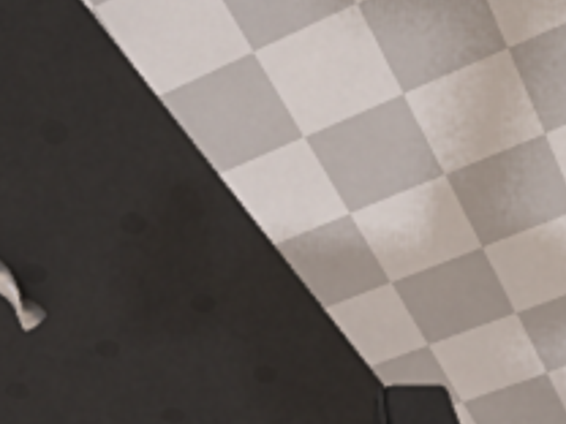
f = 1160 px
Checking: how far is the point at x=327, y=194 from my camera right now? A rough figure will do. -> It's 26 centimetres away.
Checking: how far is the point at x=91, y=93 from my camera right now? A rough figure will do. -> It's 24 centimetres away.
Checking: how far is the point at x=123, y=235 from my camera right now? A rough figure will do. -> It's 26 centimetres away.
Checking: how far is the point at x=319, y=96 from my camera right now? A rough figure will do. -> It's 24 centimetres away.
